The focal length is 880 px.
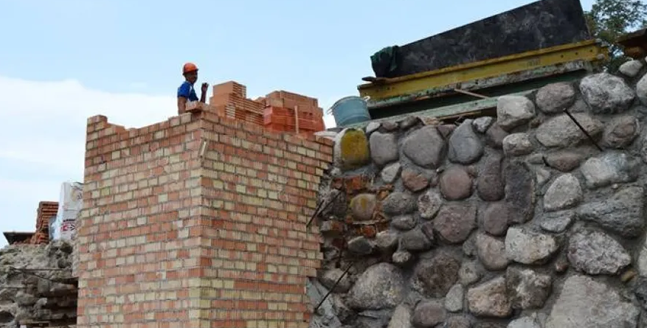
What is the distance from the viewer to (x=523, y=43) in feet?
24.9

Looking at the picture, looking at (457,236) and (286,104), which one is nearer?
(457,236)

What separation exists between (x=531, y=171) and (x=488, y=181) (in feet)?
1.12

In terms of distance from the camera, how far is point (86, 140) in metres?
7.05

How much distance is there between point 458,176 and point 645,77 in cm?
148

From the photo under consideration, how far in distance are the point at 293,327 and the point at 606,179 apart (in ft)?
8.34

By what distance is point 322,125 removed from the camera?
7995mm

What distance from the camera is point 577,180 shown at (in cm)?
582

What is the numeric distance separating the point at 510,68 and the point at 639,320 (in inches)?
102

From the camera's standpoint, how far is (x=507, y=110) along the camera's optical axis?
6228 mm

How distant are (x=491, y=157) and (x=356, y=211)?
4.02 feet

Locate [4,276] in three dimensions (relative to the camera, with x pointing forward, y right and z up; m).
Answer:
(10.38, -3.79, -1.34)

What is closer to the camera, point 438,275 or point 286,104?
point 438,275

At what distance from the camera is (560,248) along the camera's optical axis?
582cm

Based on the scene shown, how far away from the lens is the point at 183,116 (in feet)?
20.7

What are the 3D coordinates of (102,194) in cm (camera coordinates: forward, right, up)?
(678, -172, -24)

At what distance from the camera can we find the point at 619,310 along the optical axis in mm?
5505

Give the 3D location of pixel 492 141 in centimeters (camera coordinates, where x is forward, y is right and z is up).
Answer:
(632, 122, 17)

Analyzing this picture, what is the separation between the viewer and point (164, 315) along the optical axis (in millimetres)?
6126

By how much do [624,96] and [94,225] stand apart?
3990 mm

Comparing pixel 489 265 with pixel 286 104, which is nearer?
pixel 489 265
